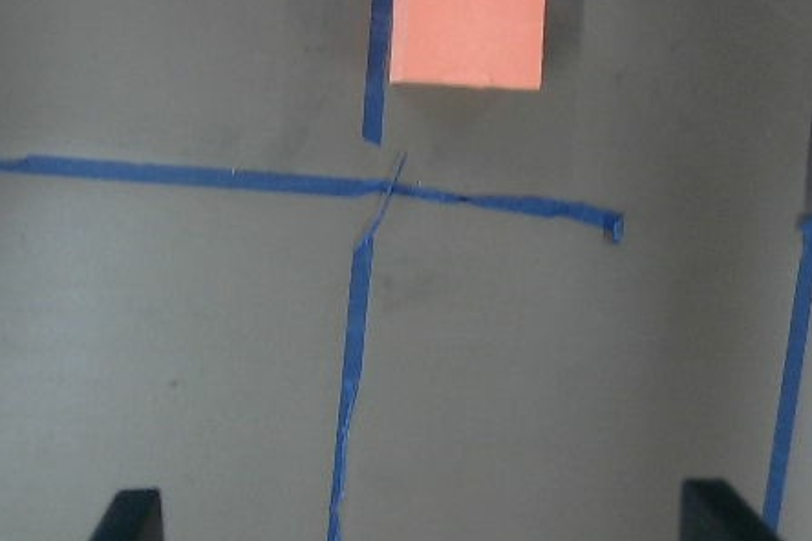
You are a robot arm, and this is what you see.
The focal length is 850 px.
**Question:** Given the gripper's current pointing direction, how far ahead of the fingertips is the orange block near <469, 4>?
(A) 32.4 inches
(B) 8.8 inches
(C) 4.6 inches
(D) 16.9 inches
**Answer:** B

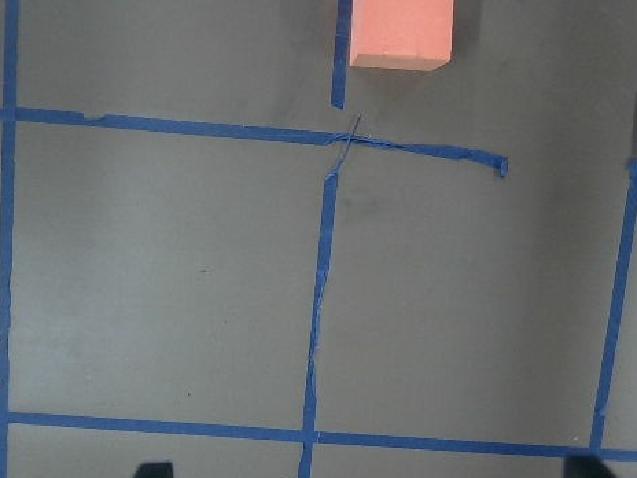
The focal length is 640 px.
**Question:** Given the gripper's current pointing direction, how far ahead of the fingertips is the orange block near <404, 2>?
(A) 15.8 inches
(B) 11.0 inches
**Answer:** B

